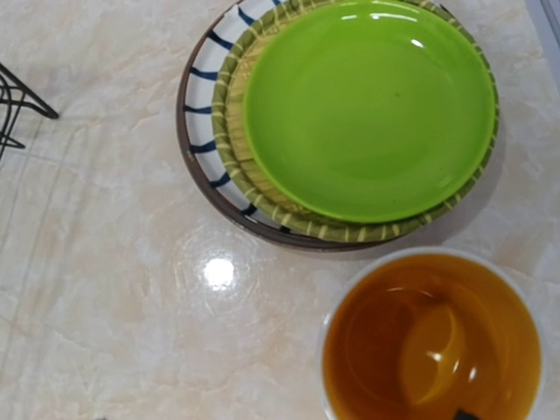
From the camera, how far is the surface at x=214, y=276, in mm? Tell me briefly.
In this image, the depth of the surface at x=214, y=276 is roughly 298 millimetres.
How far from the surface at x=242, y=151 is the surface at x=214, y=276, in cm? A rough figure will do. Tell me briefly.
As the crow flies, the surface at x=214, y=276 to the surface at x=242, y=151 is 9 centimetres.
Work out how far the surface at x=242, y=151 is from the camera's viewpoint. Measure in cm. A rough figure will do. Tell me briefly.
The camera is separated from the surface at x=242, y=151 by 27 centimetres.
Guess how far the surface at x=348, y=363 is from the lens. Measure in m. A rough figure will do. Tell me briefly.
Seen from the camera, the surface at x=348, y=363 lies at a depth of 0.26 metres.
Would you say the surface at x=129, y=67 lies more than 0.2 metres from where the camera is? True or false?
true
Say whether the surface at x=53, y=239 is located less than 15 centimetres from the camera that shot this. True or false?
false
